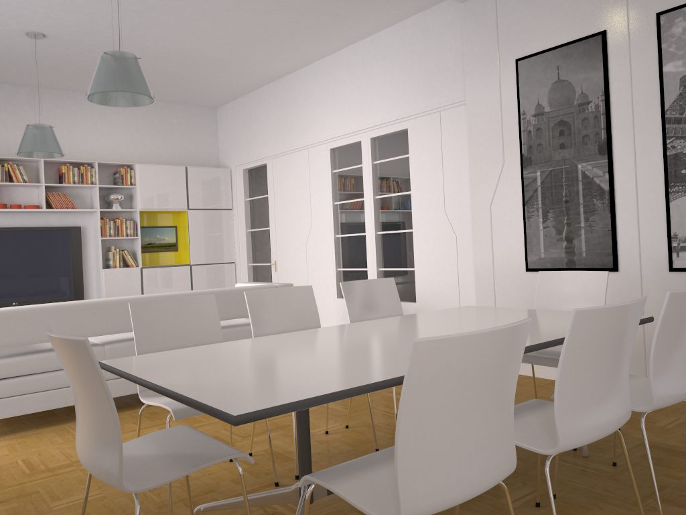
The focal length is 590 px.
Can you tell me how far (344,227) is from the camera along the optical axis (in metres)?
7.20

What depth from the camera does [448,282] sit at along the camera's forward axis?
5.87m

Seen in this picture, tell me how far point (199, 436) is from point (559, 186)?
11.7 feet

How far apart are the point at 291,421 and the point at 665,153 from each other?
313 centimetres

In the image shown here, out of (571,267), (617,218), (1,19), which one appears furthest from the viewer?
(1,19)

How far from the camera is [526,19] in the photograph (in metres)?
4.89

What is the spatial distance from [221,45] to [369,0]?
6.32 ft

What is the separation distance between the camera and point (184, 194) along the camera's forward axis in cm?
881

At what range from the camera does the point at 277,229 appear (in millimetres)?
8321

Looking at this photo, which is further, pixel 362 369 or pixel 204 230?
pixel 204 230

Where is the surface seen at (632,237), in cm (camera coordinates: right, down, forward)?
(208, -5, 427)

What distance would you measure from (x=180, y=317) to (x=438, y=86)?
12.5 ft

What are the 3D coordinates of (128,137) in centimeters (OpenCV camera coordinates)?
(-315, -157, 871)

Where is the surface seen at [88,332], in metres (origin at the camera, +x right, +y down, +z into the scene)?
(-1.84, 0.63, 4.29)

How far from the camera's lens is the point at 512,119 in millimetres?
5028

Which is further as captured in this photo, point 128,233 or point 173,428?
point 128,233

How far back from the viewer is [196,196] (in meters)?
8.93

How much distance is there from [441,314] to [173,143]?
6.74 metres

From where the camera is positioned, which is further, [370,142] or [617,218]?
[370,142]

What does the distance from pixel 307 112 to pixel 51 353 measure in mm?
4560

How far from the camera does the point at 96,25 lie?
235 inches

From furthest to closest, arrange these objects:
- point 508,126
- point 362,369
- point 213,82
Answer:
1. point 213,82
2. point 508,126
3. point 362,369

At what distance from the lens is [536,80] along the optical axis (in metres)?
4.82
